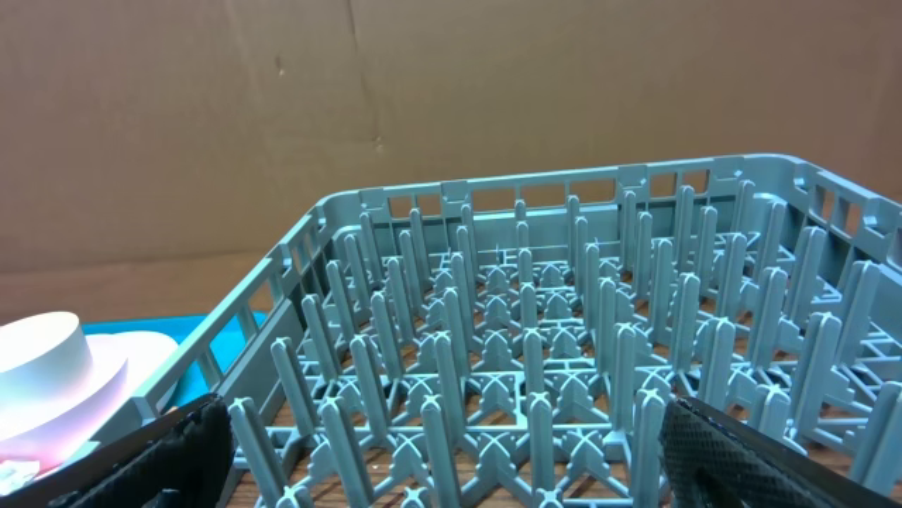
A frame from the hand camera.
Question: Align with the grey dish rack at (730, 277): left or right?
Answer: right

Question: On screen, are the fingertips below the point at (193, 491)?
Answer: no

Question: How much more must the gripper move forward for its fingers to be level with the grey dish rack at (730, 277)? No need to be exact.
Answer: approximately 24 centimetres

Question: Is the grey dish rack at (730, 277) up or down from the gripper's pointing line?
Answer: down

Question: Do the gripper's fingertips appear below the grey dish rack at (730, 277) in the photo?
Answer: yes

